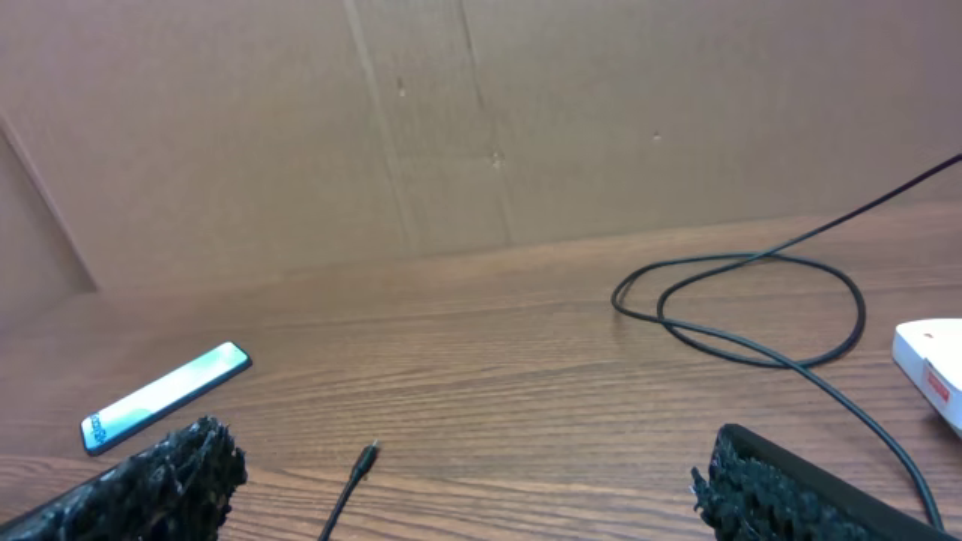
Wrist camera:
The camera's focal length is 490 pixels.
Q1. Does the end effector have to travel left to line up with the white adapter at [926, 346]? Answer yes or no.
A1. no

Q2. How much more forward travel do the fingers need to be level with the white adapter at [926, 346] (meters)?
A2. Looks like 0.172 meters.

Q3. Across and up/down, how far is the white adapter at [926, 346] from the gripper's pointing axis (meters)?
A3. It's 0.265 meters right and 0.090 meters down.

